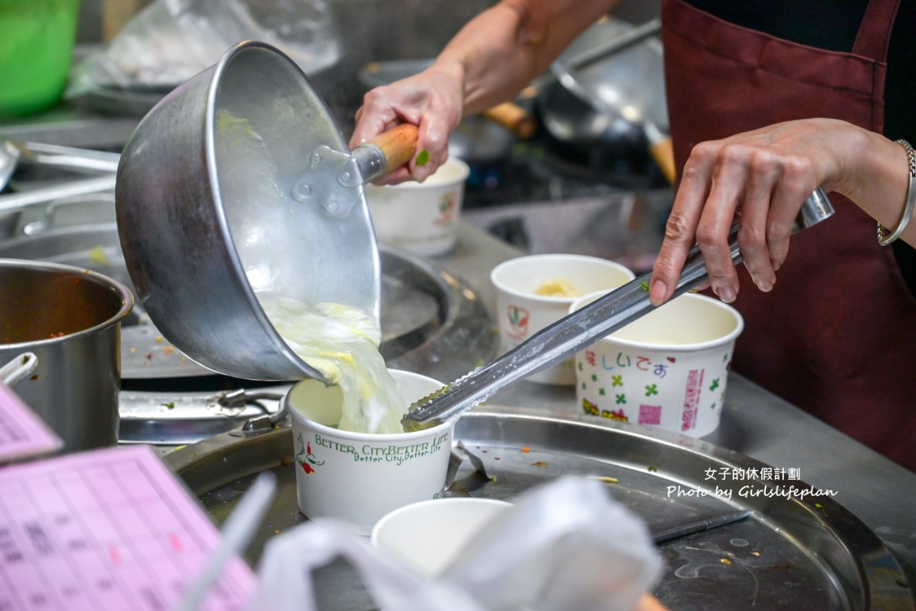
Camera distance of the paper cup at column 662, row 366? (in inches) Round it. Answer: Roughly 46 in.
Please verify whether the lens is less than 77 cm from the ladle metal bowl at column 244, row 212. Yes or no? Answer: No.
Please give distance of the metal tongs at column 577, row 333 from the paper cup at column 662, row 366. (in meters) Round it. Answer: Roughly 0.16 m.
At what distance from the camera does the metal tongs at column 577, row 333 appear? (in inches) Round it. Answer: Roughly 41 in.
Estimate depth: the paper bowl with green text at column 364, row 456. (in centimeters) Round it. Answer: Roughly 100 cm.
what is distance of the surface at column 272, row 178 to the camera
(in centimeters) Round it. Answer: Roughly 110 cm.
